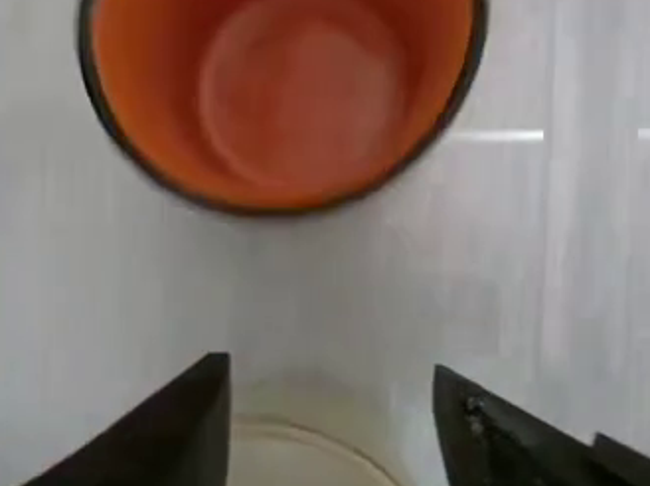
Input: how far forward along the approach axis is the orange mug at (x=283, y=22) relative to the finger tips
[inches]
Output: 6.9
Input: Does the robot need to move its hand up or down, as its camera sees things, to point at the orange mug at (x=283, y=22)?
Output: up
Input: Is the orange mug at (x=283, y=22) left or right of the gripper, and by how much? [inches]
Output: left 0.1
